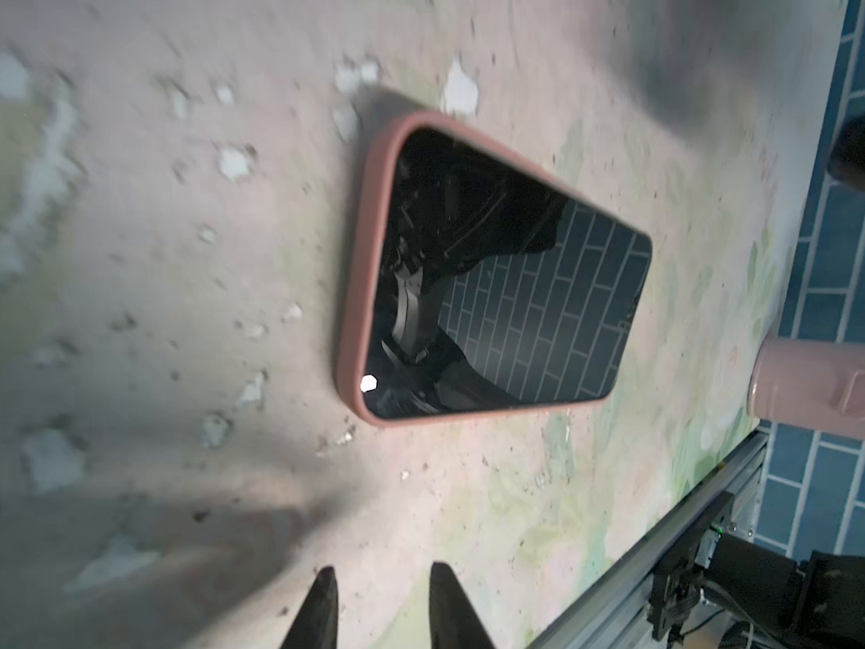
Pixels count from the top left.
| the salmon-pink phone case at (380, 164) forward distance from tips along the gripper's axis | 39 millimeters |
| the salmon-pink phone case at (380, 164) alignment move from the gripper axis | right 1 millimeter, up 87 millimeters |
